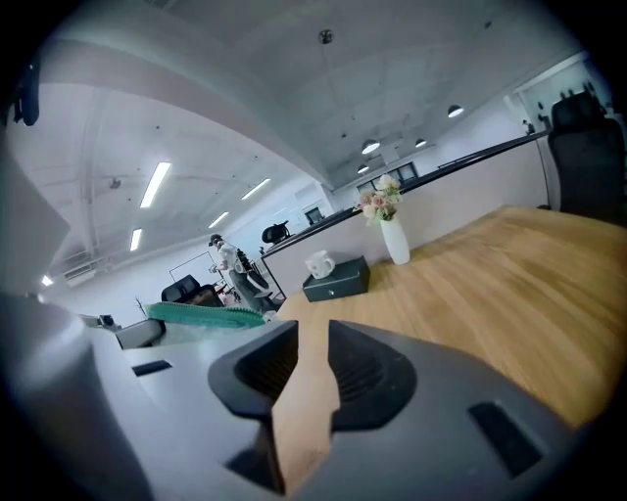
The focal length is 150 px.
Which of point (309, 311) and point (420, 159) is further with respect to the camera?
point (420, 159)

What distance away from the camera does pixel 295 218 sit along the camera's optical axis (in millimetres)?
5268

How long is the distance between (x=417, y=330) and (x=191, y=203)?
5.877m

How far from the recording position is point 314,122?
116.18 inches

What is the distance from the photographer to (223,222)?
5.418m

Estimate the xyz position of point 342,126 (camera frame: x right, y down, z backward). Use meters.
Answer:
(0.798, -3.372, -3.396)

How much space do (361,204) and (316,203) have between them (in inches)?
187.50

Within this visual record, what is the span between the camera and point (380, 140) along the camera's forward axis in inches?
180.88

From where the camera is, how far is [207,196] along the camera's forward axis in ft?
13.899

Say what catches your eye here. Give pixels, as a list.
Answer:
- green zipper (195,316)

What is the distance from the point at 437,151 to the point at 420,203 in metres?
7.038

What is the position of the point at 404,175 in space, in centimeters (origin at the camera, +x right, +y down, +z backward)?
(370.3, -294.9, -514.4)

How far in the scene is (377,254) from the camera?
1.972 ft

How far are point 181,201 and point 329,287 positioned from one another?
5.289m

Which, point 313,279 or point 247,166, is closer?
point 313,279

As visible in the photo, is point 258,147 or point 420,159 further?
point 420,159

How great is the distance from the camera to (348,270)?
1.708ft

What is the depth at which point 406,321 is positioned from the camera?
0.916 feet
